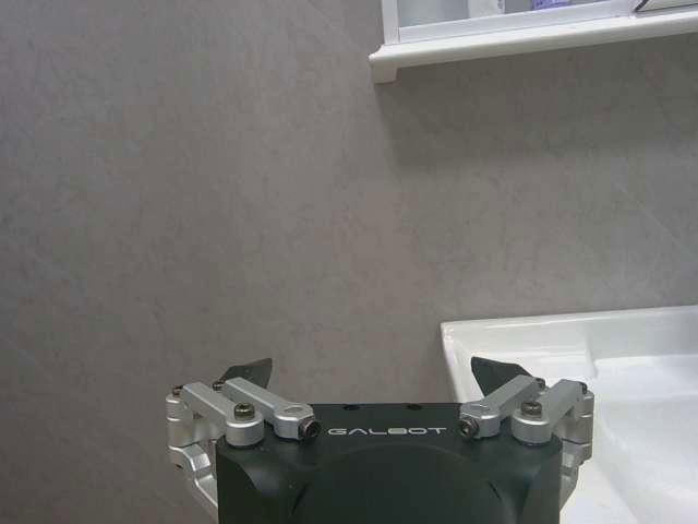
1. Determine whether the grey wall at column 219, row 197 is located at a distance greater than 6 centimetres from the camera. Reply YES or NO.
YES
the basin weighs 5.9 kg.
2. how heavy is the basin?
5.9 kg
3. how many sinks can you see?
just one
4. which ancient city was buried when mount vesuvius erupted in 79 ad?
pompeii
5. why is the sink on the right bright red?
it isn't red, the sink on the right is white.
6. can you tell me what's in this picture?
a black and silver robot gripper is in front of a plain wall, with part of a basin at the lower right and the bottom of a shelf or cabinet at the top right.
